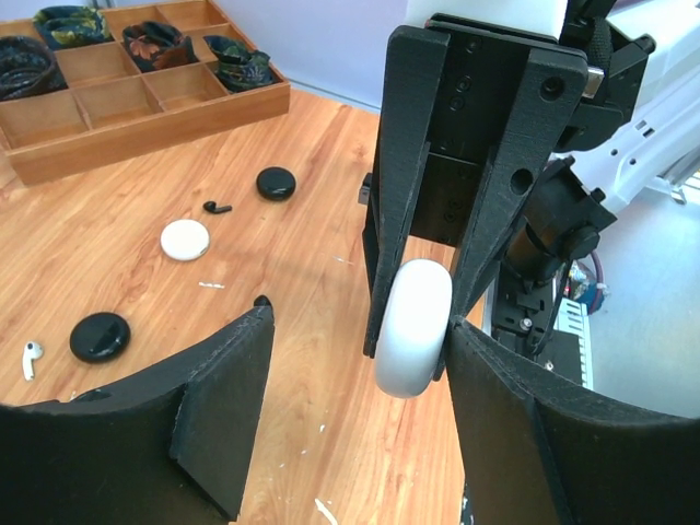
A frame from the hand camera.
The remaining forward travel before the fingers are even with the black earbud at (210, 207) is 289 millimeters.
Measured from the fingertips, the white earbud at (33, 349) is 363 millimeters away.
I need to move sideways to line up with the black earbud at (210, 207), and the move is 177 millimeters left.
